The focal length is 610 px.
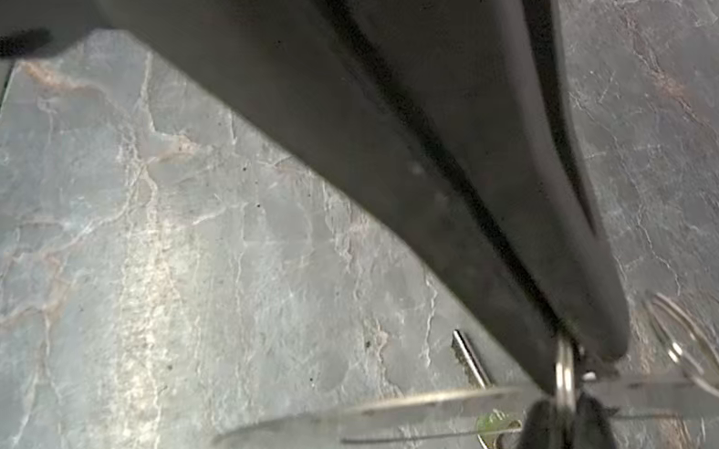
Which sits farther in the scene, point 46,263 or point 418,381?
point 46,263

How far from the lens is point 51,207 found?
1.108ft

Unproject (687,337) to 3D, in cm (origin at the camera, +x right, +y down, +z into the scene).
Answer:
(15.2, 5.2, 27.2)

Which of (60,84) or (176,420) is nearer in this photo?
(176,420)

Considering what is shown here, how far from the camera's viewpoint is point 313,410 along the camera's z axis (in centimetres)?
29.0

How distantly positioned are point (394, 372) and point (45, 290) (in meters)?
0.151

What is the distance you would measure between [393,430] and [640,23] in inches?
9.73

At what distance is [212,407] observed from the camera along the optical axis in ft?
0.974

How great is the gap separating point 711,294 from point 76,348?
279 millimetres

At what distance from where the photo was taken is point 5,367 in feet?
1.034

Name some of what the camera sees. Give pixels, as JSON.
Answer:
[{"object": "flat grey metal key ring", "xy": [397, 412]}]

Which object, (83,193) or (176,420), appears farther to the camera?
(83,193)

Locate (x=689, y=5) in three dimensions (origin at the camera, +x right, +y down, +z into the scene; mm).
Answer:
(204, -125, 335)

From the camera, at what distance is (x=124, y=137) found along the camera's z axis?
13.64 inches

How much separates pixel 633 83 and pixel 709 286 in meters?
0.114

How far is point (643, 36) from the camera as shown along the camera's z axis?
33.1cm

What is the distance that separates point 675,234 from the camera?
11.42 inches

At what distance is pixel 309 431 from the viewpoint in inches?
11.06
